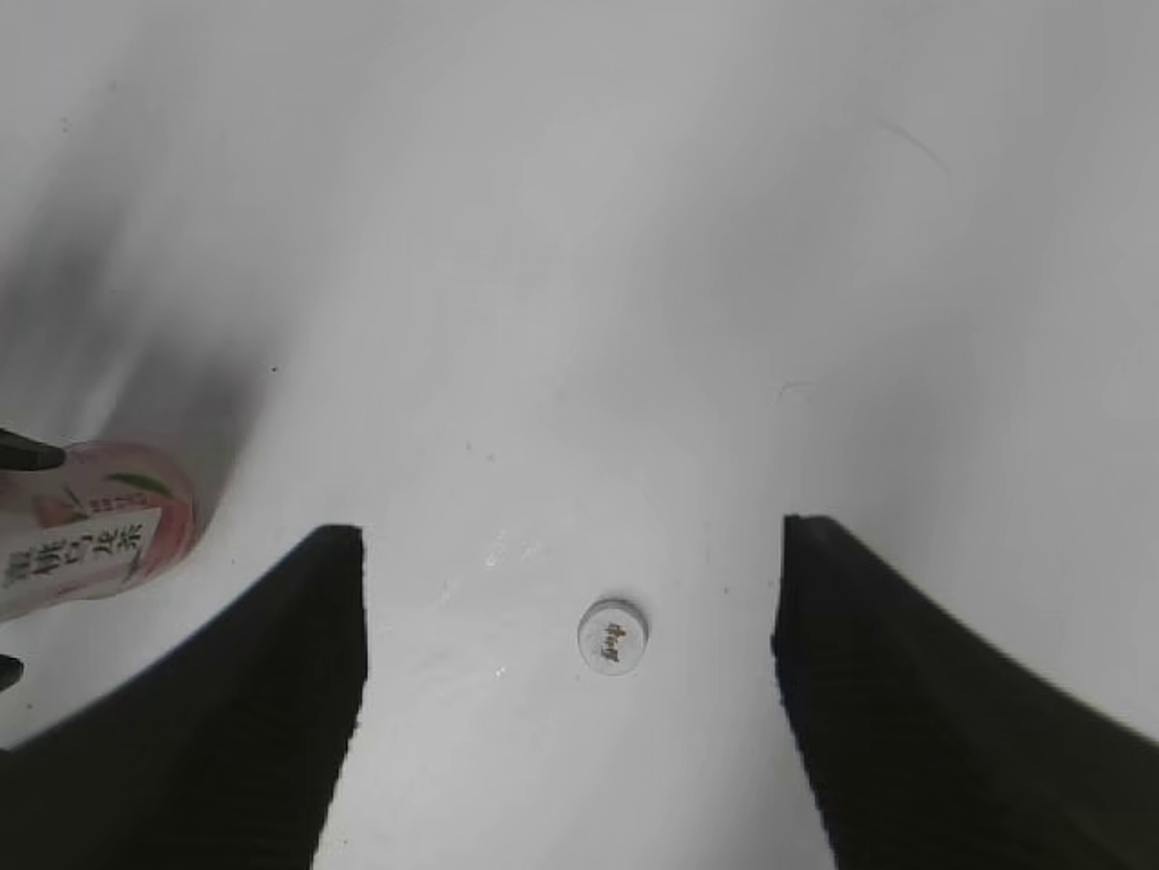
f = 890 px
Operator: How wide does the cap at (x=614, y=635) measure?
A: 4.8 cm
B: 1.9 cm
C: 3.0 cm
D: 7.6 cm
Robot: C: 3.0 cm
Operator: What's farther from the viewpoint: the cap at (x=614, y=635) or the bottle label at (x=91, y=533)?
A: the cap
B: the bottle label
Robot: A: the cap
